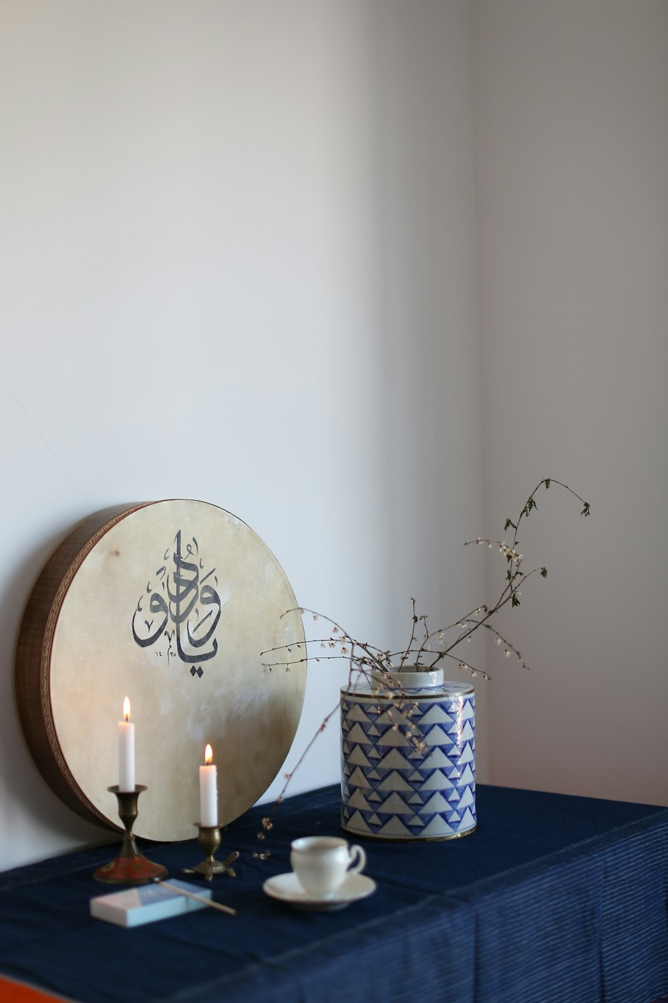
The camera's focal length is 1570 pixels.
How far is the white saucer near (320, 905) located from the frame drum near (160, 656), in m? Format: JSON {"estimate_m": 0.42}
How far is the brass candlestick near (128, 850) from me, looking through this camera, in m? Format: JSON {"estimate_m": 1.72}
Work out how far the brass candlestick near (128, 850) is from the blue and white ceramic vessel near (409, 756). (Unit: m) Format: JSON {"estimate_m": 0.34}
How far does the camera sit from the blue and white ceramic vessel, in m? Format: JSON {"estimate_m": 1.82}
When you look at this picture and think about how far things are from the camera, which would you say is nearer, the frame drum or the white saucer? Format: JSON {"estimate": "white saucer"}
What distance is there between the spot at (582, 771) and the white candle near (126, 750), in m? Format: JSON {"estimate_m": 0.97}
